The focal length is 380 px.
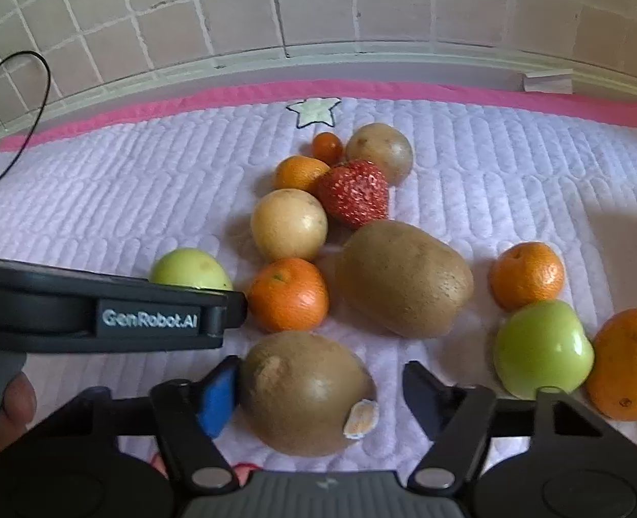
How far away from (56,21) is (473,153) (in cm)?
45.1

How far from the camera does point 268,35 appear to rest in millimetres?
329

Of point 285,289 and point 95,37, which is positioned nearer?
point 285,289

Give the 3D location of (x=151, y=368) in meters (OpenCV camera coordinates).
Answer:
(-0.092, 0.059, 0.190)

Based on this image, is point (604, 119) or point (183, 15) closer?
point (604, 119)

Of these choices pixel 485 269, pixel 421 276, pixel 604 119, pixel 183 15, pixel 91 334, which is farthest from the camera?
pixel 183 15

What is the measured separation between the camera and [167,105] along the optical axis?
0.338 metres

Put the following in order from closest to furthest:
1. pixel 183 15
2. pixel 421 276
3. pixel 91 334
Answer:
pixel 91 334 < pixel 421 276 < pixel 183 15

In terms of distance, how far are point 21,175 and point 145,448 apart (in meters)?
0.327

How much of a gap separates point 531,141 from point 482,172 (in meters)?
0.064

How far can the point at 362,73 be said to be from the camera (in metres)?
0.337

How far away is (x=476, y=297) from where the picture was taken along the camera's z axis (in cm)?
19.5

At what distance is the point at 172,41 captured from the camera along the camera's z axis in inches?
13.04

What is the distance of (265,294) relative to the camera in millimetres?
183

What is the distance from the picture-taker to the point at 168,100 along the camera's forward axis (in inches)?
13.52

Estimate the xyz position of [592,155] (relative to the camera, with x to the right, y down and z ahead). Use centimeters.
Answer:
(22.4, -8.8, 24.7)

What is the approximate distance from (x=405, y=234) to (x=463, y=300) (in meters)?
0.040

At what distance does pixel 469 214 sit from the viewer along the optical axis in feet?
0.749

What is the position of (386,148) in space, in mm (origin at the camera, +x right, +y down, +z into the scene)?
(42, -69, 230)

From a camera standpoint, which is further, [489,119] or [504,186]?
[489,119]

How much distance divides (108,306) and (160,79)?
1.218 feet

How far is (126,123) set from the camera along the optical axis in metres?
0.331

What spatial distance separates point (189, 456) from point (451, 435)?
0.052 meters
